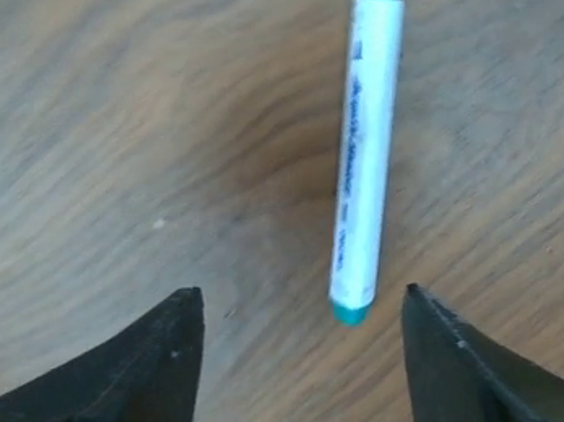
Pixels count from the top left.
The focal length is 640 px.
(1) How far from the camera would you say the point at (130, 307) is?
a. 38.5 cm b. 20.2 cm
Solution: b.
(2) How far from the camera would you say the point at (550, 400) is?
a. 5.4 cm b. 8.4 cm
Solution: b.
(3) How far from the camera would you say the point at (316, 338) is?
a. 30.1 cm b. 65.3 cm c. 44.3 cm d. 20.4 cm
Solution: d.
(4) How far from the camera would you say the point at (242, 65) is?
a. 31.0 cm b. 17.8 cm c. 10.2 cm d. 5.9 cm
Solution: b.
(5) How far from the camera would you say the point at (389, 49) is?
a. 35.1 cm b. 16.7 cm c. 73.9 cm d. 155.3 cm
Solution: b.
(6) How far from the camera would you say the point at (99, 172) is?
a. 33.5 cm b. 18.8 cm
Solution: b.
